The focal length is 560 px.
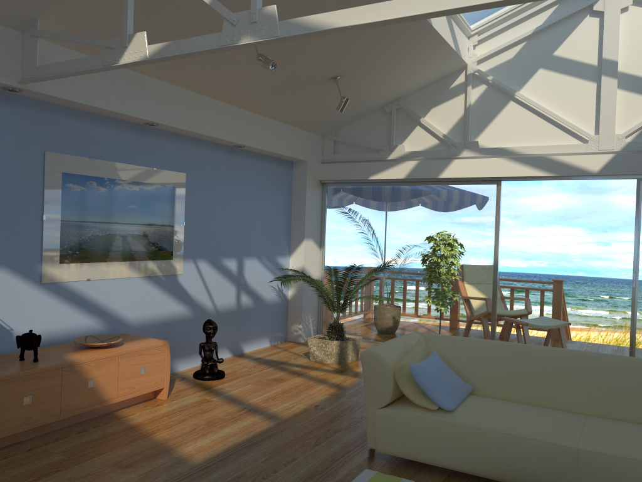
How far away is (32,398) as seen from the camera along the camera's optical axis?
3.35 metres

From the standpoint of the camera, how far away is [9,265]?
3.75m

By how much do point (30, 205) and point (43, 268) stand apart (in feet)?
1.48

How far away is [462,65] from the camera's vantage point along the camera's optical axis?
612 centimetres

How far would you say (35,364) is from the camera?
11.3 ft

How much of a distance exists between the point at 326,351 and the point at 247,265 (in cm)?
127

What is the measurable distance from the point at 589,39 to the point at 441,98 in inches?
61.8

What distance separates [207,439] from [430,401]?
1440 millimetres

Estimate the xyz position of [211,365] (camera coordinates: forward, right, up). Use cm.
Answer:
(505, -99, -113)

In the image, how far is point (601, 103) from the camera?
17.9 feet

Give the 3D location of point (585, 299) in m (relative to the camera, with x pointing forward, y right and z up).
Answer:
(11.52, 5.48, -1.21)

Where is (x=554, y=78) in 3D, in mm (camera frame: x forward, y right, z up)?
(5731, 2407, 1677)

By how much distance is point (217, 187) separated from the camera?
5.58m

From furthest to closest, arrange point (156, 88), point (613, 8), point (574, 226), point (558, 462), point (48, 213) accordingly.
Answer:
point (574, 226), point (613, 8), point (156, 88), point (48, 213), point (558, 462)

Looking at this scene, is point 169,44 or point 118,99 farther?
point 118,99

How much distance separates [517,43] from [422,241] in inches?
92.4

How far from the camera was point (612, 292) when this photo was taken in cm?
1129

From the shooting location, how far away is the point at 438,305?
18.5 ft

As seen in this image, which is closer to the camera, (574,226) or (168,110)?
(168,110)

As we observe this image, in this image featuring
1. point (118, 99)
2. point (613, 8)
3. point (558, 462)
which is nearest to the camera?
point (558, 462)

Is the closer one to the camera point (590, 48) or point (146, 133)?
point (146, 133)

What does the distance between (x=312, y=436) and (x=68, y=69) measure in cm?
275

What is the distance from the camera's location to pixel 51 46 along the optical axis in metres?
3.74
